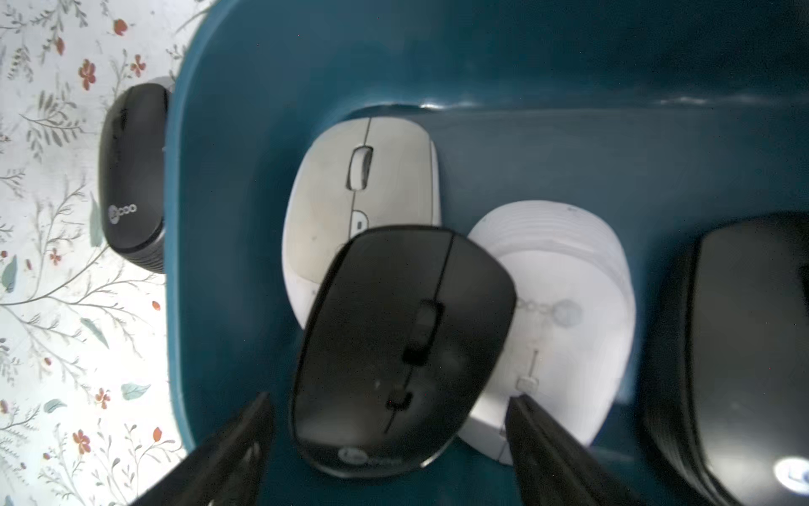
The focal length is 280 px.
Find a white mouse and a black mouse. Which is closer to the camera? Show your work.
White mouse: pixel (366, 180), depth ~ 10.6 cm
Black mouse: pixel (133, 134), depth ~ 14.8 cm
Comparison: 10.6 < 14.8
Closer to the camera: white mouse
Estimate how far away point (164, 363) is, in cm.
18.7
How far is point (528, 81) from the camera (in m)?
0.108
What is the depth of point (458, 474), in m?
0.114
